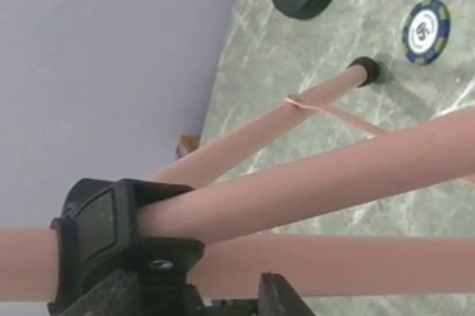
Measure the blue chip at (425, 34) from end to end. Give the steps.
Physical size ~ 4.0 cm
Endpoints: (425, 0), (425, 64)
Size in pixels = 64 - 0 = 64 px
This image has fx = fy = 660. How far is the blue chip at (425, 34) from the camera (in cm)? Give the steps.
Distance = focal length * physical size / size in pixels = 660 * 4.0 / 64 = 41.2 cm
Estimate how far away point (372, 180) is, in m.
0.15
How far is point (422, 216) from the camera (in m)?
0.41
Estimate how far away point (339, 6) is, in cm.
50.0
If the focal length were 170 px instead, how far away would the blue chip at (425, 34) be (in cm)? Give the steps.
Distance = focal length * physical size / size in pixels = 170 * 4.0 / 64 = 10.6 cm
